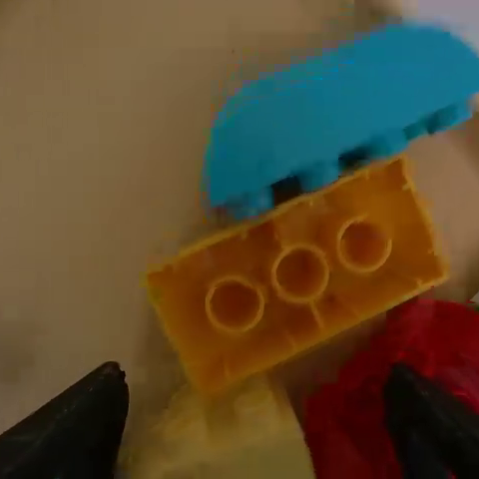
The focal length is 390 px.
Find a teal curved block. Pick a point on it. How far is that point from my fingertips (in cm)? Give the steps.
Where the fingertips would meet: pixel (253, 384), depth ≈ 9.5 cm
Teal curved block: pixel (352, 104), depth ≈ 8.0 cm
Forward = object depth − fingertip depth = 8.0 − 9.5 = -1.5 cm
Right of the fingertips ≈ 2.1 cm
Down from the fingertips ≈ -6.3 cm
Distance = √(forward² + right² + down²) = √((-1.5)² + 2.1² + (-6.3)²) = 6.8 cm
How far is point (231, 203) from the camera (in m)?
0.081
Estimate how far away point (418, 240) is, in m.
0.092
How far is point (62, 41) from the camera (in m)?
0.101
